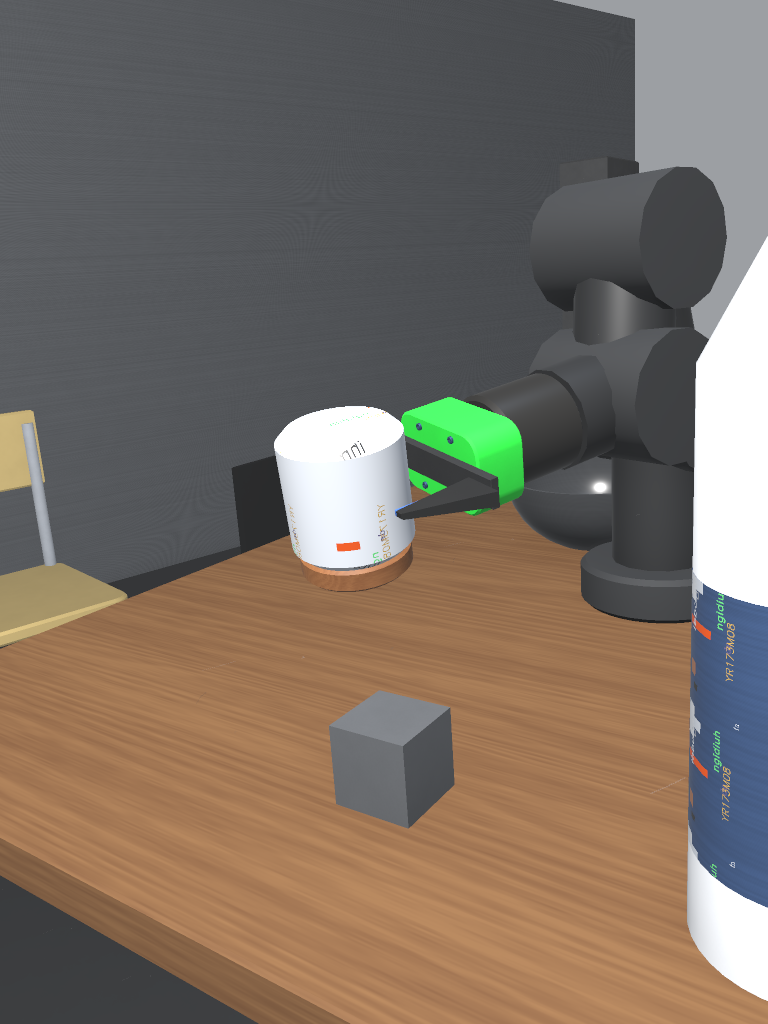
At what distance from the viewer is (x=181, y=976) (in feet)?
1.32

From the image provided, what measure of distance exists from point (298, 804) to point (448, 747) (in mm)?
87

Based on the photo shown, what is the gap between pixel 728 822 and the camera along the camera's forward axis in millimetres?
330

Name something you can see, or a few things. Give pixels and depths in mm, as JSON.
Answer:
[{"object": "jar", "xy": [347, 496], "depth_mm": 507}]

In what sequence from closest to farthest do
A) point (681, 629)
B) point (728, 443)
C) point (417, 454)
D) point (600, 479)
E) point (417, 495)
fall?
point (728, 443) → point (417, 454) → point (681, 629) → point (600, 479) → point (417, 495)

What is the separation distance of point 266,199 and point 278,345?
0.62 metres

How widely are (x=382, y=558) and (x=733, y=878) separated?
0.855 feet

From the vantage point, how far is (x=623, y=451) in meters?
0.63

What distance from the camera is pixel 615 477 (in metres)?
0.71

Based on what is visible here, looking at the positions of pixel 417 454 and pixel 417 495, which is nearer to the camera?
pixel 417 454

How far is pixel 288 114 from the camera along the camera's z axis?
3841mm

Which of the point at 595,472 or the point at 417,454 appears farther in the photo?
the point at 595,472

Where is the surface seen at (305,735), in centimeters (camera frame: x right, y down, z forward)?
(-4.9, 13.9, 55.6)

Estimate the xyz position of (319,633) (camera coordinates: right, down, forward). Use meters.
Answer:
(-0.052, 0.098, 0.719)

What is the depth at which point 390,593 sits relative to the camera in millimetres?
800

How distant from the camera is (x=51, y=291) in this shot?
129.41 inches

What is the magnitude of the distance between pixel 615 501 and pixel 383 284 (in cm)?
376.9

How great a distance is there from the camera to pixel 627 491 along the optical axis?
2.301ft
